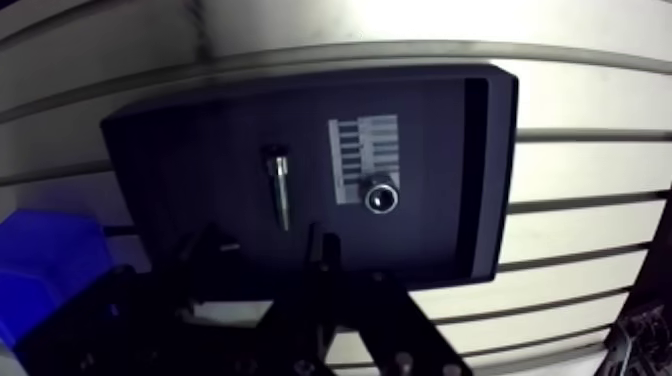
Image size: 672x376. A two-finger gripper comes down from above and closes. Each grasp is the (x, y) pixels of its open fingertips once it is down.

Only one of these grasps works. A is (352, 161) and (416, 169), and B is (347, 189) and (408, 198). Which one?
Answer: B

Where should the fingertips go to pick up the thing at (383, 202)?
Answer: [[343, 197], [416, 183]]

